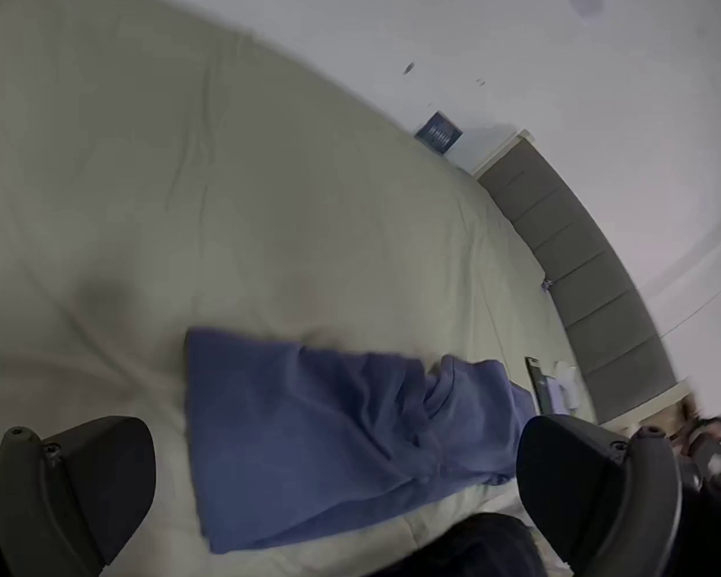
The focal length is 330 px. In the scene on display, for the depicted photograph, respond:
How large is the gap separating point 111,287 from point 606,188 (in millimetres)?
2200

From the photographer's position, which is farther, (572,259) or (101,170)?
(572,259)

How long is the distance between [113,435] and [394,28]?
4.004 feet

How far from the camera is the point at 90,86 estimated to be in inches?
9.70

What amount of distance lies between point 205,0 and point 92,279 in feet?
3.346

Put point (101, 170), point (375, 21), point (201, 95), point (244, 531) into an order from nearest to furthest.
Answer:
point (244, 531)
point (101, 170)
point (201, 95)
point (375, 21)

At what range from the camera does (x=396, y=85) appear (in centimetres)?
104.5

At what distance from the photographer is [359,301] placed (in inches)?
15.24

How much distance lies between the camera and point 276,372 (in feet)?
0.835

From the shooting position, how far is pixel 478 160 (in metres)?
1.378

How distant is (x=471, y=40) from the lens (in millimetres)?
919

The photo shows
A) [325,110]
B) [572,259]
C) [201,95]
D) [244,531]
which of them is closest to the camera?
[244,531]

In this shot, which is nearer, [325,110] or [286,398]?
[286,398]

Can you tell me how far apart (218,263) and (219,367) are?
98 mm

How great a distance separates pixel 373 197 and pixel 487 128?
102.0cm

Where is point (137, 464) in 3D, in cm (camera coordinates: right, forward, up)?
(-5.7, 6.5, -4.8)

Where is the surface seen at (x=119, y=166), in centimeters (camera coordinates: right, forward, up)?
(-22.9, 24.1, 11.3)

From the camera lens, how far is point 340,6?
77.5cm

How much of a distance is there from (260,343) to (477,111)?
52.29 inches

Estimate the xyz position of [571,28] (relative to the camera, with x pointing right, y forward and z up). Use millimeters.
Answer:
(875, 852, 1006)

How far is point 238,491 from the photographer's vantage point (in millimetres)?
193

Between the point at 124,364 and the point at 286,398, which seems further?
the point at 286,398

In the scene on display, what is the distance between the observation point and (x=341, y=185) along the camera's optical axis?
1.651ft
